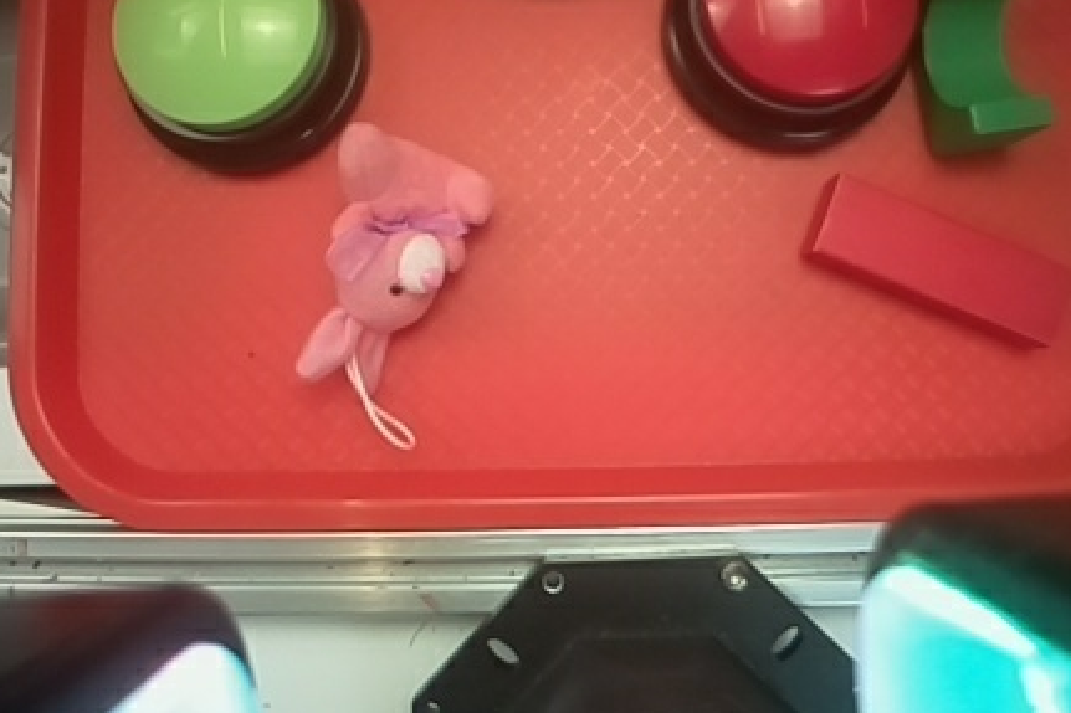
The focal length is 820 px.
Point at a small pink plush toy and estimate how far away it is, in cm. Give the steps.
Position in the image: (406, 219)
Opposite edges: (349, 378), (424, 150)
Size in pixels = √((424 - 349)² + (378 - 150)²) = 240 px
Physical size ≈ 7.8 cm
Distance = focal length · physical size / size in pixels = 820 · 7.8 / 240 = 26.6 cm
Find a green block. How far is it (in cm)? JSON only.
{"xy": [975, 105], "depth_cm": 27.9}
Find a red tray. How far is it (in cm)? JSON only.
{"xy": [632, 361], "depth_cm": 28.7}
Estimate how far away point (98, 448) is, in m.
0.28
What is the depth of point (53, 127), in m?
0.28
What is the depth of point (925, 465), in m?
0.29
